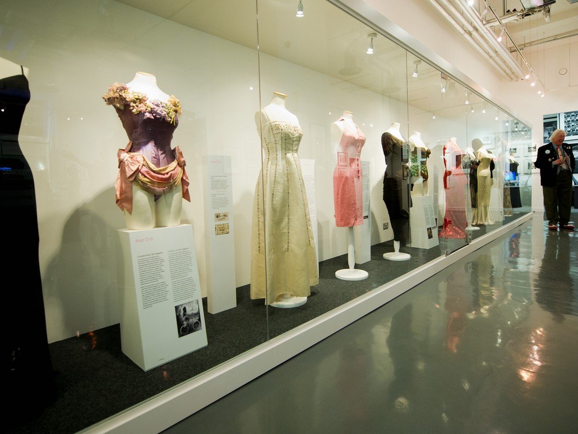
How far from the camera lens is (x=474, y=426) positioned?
1.40 meters

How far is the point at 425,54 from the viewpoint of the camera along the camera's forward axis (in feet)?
12.1

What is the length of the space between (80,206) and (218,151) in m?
0.97

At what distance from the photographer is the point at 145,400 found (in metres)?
1.45

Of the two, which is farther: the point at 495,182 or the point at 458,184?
the point at 495,182

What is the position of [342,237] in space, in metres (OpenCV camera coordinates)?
(0.63, 0.25, 3.80)

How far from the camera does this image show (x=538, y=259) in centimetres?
443

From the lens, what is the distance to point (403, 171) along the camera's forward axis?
393 centimetres

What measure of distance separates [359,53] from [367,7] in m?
0.40

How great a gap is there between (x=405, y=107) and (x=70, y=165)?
3.52 metres

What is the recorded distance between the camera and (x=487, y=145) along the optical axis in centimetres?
630

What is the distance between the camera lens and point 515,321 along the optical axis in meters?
2.48

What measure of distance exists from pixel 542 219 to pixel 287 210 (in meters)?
9.16

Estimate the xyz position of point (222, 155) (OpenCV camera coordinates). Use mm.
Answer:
(-513, -469, 2392)

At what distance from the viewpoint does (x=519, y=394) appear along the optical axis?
1.61m

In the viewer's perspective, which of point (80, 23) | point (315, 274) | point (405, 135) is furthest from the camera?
point (405, 135)

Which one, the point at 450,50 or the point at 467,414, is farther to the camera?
the point at 450,50

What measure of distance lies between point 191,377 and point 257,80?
208 cm

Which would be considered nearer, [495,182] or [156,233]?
[156,233]

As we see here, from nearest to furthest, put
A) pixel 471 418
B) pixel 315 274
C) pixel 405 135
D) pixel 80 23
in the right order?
pixel 471 418
pixel 80 23
pixel 315 274
pixel 405 135

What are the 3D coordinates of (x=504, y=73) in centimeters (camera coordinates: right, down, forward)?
(621, -414, 933)

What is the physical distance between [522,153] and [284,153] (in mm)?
9177

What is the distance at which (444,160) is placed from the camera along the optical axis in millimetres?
4905
